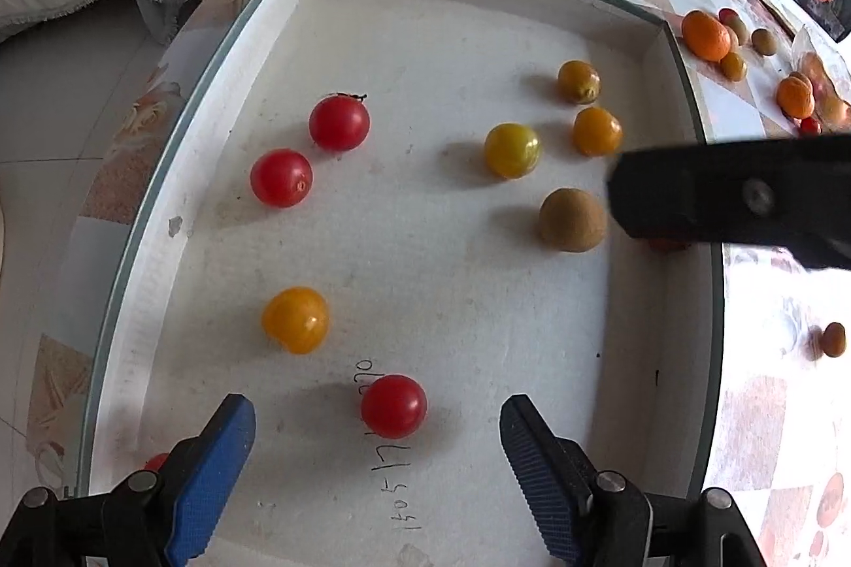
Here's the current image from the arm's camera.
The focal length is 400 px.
Question: If the image were rotated a full 360 degrees, which side would the small red tomato at pixel (280, 178) be on, right or left?
Answer: Left.

Question: Which of the small red tomato at pixel (280, 178) or the yellow tomato at pixel (295, 317) would a wiper moving upward from the image's bottom border reach sooner?
Answer: The yellow tomato.

Question: Splitting the image down the middle and listing items per half, on which half's list, right or left, does the yellow tomato at pixel (295, 317) appear?
Answer: Left.

Question: If someone viewed this photo upside down, would the small red tomato at pixel (280, 178) look higher than the yellow tomato at pixel (295, 317) to them?
Answer: No.

